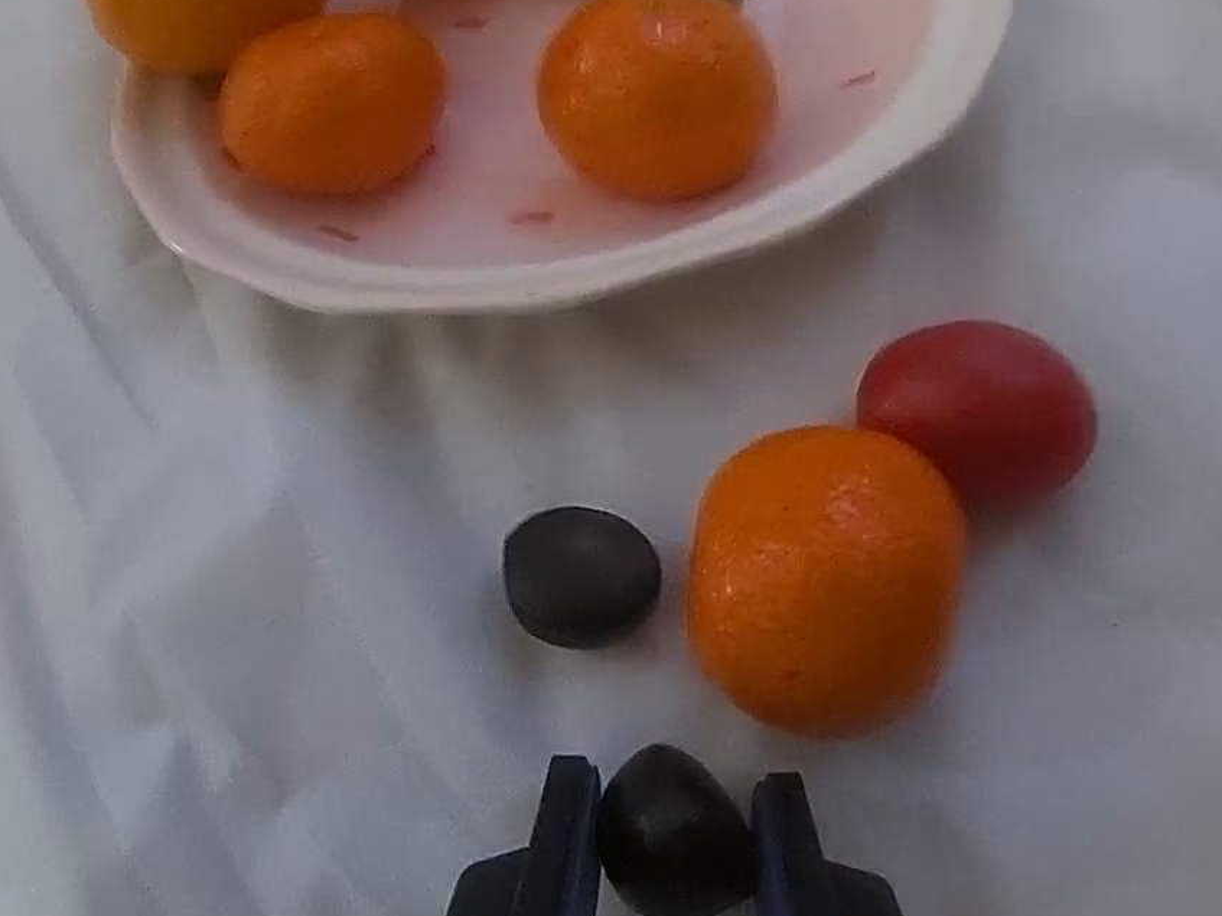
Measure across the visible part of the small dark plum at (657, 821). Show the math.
Physical span ≈ 2.4 cm
Opposite edges: (621, 765), (719, 915)
Span in pixels = √((719 - 621)² + (915 - 765)²) = 179 px
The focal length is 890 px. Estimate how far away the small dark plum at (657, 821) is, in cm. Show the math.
Distance = focal length · physical span / span in pixels = 890 · 2.4 / 179 = 11.9 cm
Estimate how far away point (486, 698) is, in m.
0.133
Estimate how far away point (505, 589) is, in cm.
13.9
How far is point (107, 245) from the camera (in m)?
0.151
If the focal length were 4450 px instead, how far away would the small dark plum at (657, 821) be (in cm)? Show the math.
Distance = focal length · physical span / span in pixels = 4450 · 2.4 / 179 = 59.7 cm
